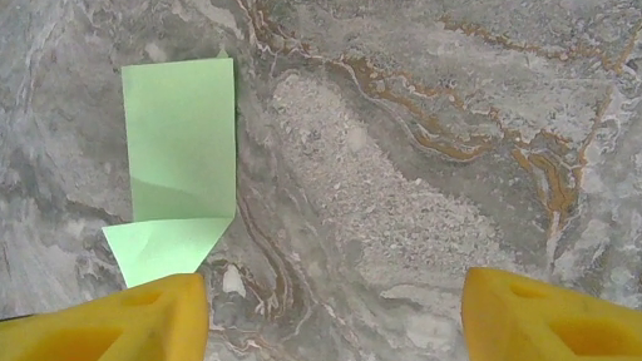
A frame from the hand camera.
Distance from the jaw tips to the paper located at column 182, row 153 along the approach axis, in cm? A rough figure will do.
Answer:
21
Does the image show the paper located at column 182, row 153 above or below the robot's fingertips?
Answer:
Above
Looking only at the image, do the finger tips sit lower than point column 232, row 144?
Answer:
Yes
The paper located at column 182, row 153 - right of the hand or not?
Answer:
No
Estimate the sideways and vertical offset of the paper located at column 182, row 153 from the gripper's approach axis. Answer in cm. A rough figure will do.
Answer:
left by 10, down by 9
